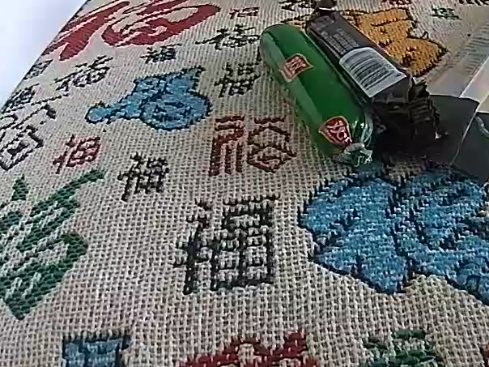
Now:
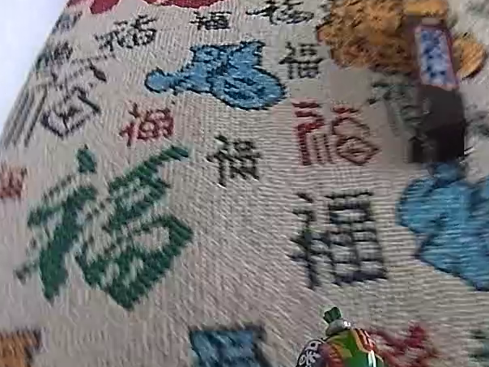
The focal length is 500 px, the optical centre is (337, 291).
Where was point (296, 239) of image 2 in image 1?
[184, 246]
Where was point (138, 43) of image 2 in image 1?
[90, 81]
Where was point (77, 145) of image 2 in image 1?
[16, 176]
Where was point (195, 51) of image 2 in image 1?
[137, 82]
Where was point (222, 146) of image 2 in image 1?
[135, 165]
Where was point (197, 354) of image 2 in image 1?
[66, 361]
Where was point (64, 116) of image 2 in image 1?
[13, 151]
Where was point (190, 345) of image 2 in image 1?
[61, 353]
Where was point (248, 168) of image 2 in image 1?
[153, 183]
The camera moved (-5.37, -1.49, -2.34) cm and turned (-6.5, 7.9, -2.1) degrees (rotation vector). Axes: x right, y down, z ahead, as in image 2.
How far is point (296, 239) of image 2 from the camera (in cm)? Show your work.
Same point in image 1: (184, 246)
Lens distortion: too large to triangulate
Depth ≈ 16.3 cm
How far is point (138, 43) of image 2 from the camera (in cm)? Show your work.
Same point in image 1: (90, 81)
Lens distortion: too large to triangulate
Depth ≈ 20.9 cm
